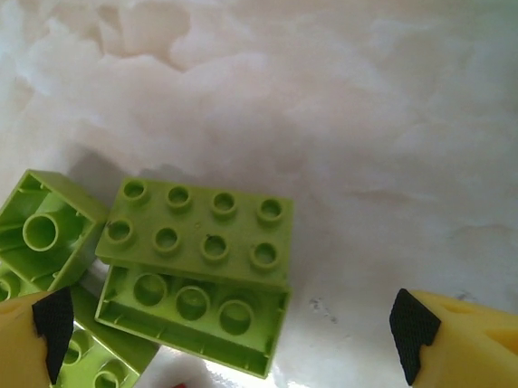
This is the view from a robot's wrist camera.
**Question:** Estimate the straight-line distance from the gripper tips to the eight-stud brick located at (x=196, y=231). Reply in plain English.
**Answer:** The eight-stud brick located at (x=196, y=231) is 3.4 cm away.

